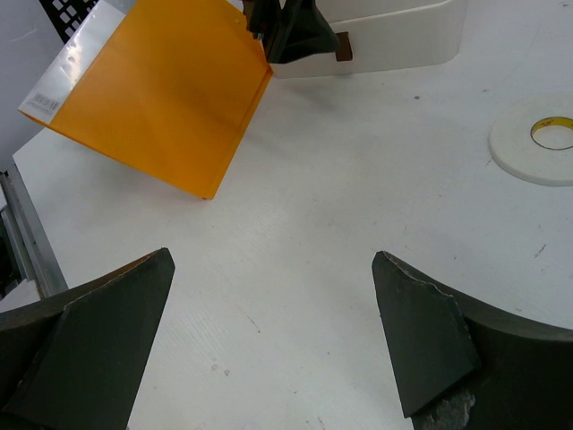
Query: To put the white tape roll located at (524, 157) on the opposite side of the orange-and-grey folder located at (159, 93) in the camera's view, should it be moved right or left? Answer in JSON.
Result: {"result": "left"}
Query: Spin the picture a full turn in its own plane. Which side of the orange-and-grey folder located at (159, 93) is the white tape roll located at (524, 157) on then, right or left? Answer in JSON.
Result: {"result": "right"}
